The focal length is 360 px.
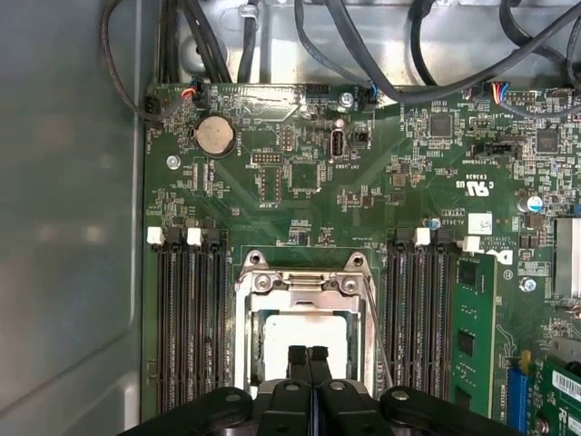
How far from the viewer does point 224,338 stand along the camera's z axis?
0.196 meters

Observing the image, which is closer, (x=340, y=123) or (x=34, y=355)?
(x=34, y=355)

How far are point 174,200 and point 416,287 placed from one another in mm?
139

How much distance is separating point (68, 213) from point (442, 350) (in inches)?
7.51

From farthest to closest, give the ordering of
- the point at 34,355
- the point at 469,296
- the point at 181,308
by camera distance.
the point at 181,308 > the point at 469,296 > the point at 34,355

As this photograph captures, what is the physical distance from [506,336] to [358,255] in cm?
9.2

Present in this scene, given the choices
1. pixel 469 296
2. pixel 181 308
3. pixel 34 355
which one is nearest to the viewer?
pixel 34 355

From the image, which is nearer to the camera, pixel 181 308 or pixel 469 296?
pixel 469 296

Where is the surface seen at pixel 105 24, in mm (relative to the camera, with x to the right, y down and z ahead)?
(-80, -87, 156)

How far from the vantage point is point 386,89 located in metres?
0.172

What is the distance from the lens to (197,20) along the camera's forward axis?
204mm

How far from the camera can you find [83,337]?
0.490 ft

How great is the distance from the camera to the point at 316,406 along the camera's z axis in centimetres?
11.6

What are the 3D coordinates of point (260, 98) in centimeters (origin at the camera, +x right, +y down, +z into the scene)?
(-1.5, -6.8, 19.8)

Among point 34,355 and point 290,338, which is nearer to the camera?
point 34,355

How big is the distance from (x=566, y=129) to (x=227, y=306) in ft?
0.682

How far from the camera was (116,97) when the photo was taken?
0.566ft

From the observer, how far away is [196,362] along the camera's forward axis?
0.197 metres

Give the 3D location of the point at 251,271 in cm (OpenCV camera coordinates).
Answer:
(-1.9, 2.6, 19.3)

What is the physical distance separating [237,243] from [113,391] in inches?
3.73

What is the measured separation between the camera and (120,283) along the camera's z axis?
18.0 centimetres

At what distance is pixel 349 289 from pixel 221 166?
0.096 m

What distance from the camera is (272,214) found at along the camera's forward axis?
19.7 centimetres
